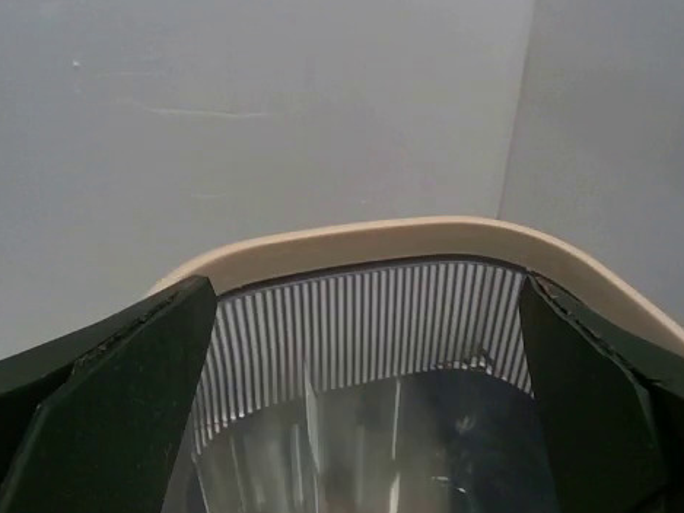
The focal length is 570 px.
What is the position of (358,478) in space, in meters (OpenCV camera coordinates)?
(0.011, 0.144, 0.377)

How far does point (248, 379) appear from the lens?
35.0 cm

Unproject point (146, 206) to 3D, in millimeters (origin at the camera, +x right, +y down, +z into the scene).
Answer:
(-178, -47, 537)

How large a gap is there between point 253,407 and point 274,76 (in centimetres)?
29.9

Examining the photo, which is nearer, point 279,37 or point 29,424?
point 29,424

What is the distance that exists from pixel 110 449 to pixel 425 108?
523mm

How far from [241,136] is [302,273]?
239mm

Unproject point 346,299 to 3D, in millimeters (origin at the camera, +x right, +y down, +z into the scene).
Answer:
(3, 27, 359)

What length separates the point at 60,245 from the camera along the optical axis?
53.1cm

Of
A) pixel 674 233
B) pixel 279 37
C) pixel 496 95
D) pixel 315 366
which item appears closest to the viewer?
pixel 315 366

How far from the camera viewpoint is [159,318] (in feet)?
0.398

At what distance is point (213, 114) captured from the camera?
0.515 m

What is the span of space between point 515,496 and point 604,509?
12.57 inches

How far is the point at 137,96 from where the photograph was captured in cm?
48.8

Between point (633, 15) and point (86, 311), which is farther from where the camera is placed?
point (86, 311)

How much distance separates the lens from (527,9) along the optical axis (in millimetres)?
556

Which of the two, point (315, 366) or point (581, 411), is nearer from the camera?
point (581, 411)

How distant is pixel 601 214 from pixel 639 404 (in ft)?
1.544

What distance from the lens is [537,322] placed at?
0.443 feet

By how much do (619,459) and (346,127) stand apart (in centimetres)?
50.0

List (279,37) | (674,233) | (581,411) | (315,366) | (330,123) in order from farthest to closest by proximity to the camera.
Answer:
(330,123), (279,37), (674,233), (315,366), (581,411)

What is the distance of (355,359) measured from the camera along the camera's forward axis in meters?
0.386

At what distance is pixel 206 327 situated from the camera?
152mm
